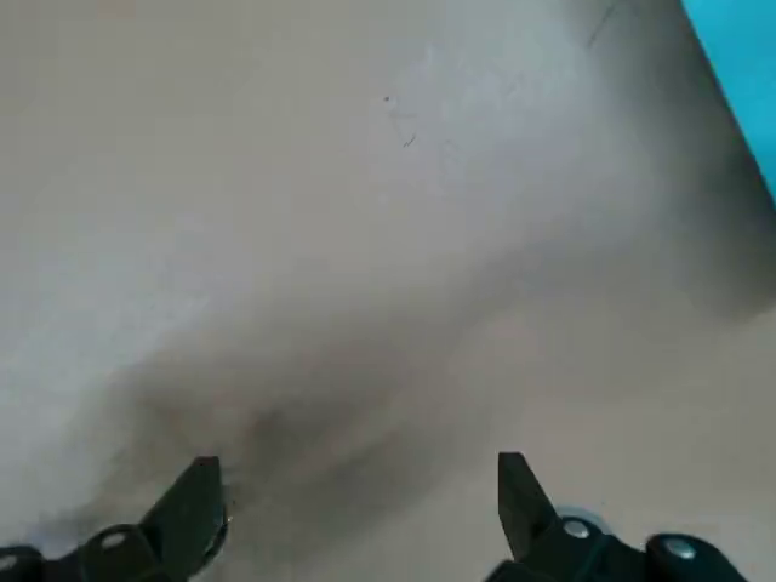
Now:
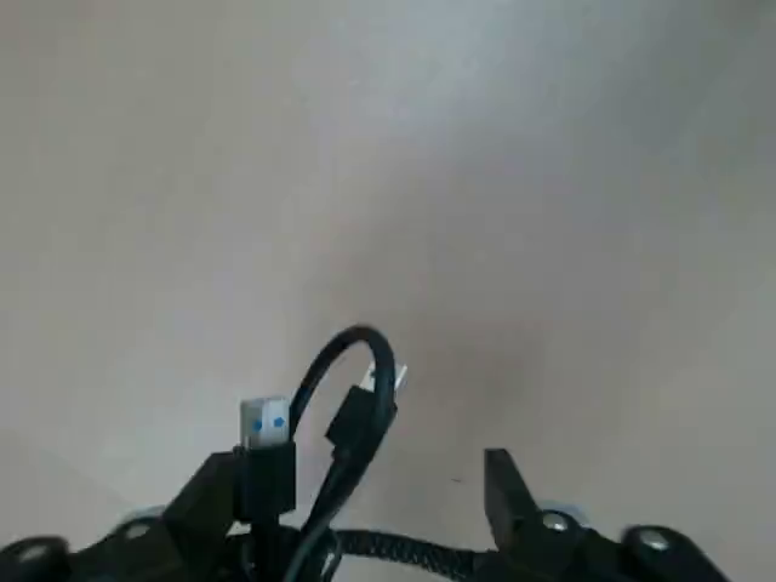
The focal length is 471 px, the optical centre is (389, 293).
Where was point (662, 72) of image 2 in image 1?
[623, 343]
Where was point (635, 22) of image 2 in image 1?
[618, 288]
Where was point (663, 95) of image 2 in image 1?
[615, 364]
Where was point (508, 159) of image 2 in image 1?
[450, 358]
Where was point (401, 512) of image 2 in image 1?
out of view
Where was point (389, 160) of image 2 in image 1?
[335, 307]
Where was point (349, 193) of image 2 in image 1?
[281, 320]
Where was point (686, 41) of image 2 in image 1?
[654, 327]
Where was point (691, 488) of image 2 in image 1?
out of view
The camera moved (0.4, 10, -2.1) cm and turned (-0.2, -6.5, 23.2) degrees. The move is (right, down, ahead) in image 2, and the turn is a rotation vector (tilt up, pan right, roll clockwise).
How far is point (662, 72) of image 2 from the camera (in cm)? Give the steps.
In image 1: (623, 343)
Lens distortion: small
With the camera's turn undone = (623, 343) rotated by (0.2, 6.5, -23.2) degrees = (693, 231)
Disparity in y = 231 − 72 = 159 px
Pixels from centre = 231 − 293 = -62 px
Depth = (focal length × move down − pixels from centre × move ahead) ÷ disparity = (471 × 10 − (-62) × (-2.1)) ÷ 159 = (4710 − 130.2) ÷ 159 = 4579.8 ÷ 159 = 28.8 cm
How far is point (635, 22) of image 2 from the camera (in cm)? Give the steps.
In image 1: (618, 288)
Lens distortion: small
With the camera's turn undone = (618, 288) rotated by (0.2, 6.5, -23.2) degrees = (664, 179)
Disparity in y = 179 − 22 = 157 px
Pixels from centre = 179 − 293 = -114 px
Depth = (focal length × move down − pixels from centre × move ahead) ÷ disparity = (471 × 10 − (-114) × (-2.1)) ÷ 157 = (4710 − 239.4) ÷ 157 = 4470.6 ÷ 157 = 28.5 cm
